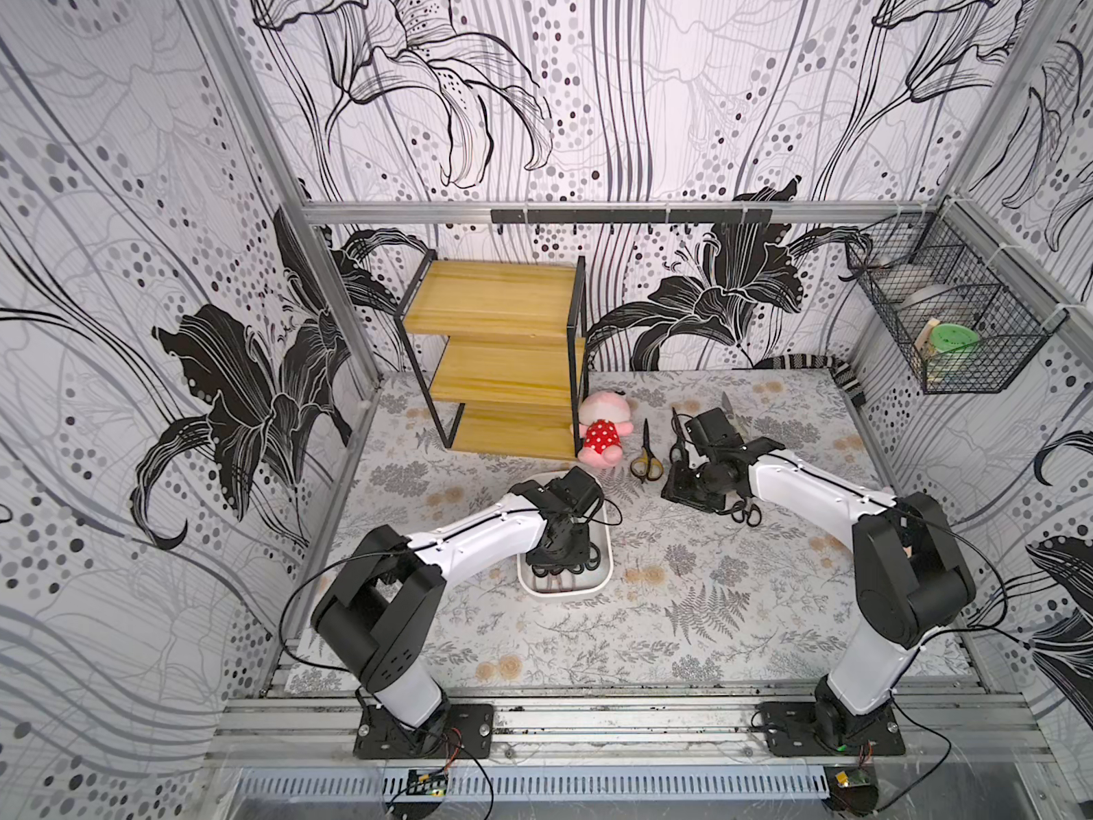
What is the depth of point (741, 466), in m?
0.671
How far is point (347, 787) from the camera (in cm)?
71.6
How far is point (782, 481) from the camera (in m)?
0.615
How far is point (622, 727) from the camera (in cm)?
76.5
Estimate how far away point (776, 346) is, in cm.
122.8
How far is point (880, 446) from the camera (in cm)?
115.7
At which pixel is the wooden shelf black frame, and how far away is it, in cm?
(497, 350), 106.4 cm
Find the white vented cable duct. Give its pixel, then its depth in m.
(601, 784), 0.715 m
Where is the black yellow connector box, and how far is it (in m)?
(853, 791), 0.718 m
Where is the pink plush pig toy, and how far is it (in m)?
(604, 416), 1.079 m
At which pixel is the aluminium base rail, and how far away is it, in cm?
(941, 729), 75.6 cm
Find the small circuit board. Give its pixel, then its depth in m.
(417, 784), 0.736 m
